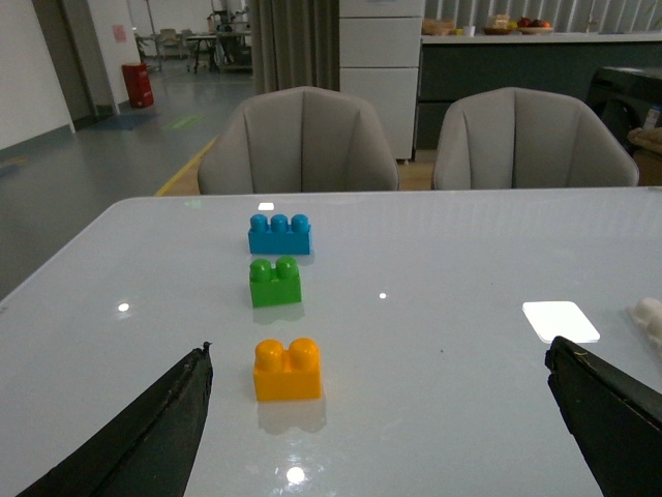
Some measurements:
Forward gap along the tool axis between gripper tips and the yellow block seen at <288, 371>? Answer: About 19.8 cm
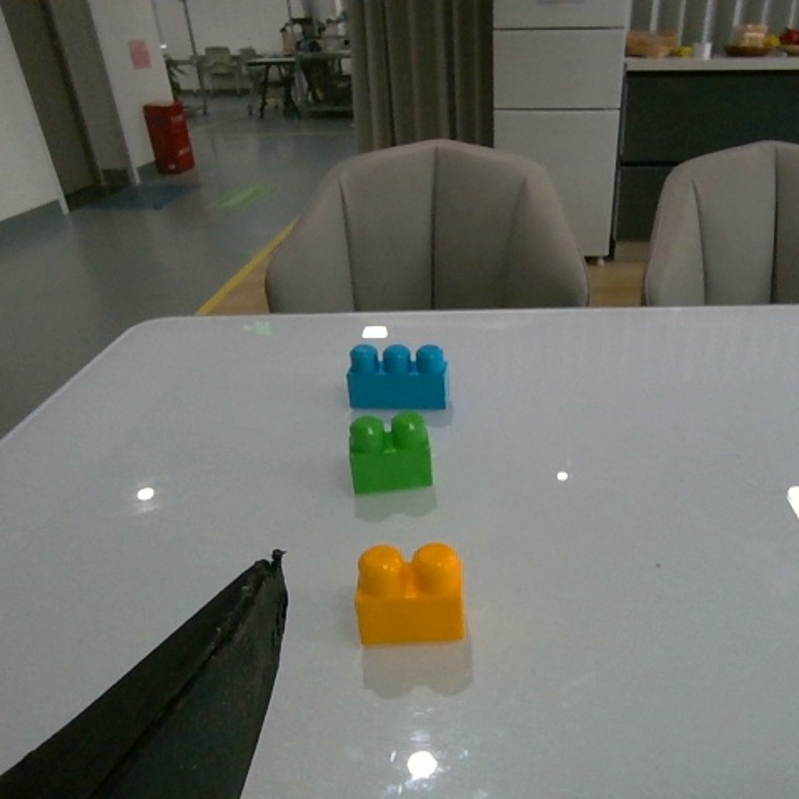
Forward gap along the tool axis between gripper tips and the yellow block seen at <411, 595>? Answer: About 20.0 cm
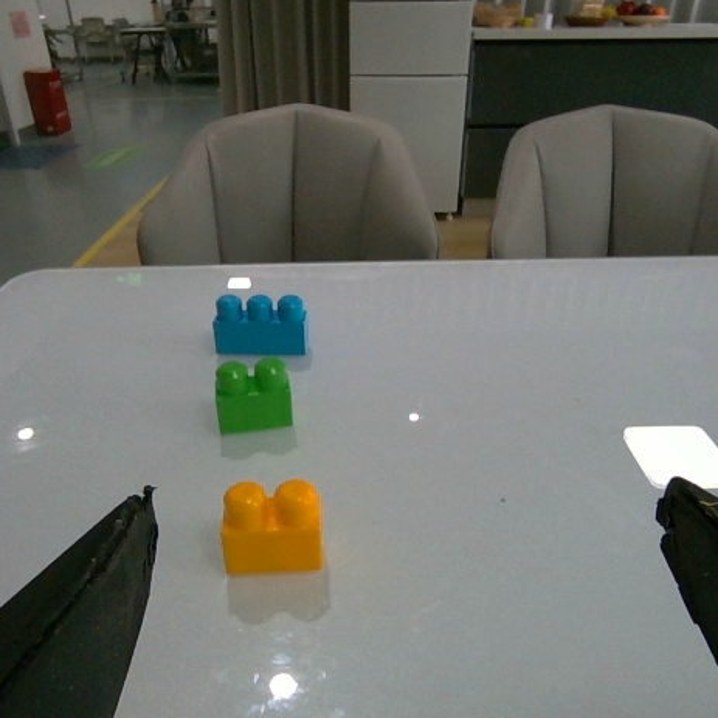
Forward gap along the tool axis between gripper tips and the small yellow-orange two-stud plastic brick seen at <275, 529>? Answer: About 19.9 cm
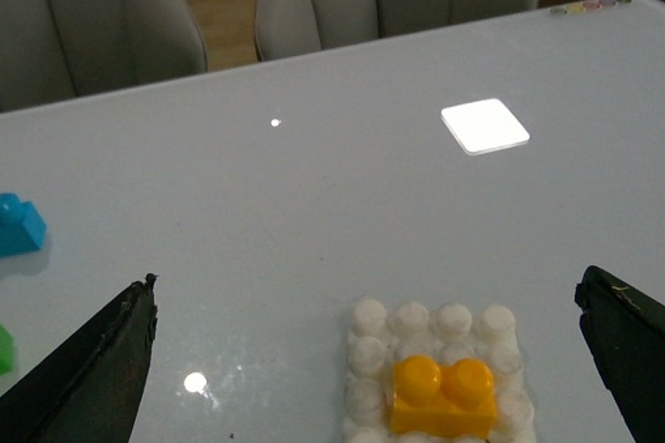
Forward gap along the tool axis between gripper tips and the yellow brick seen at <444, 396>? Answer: About 12.5 cm
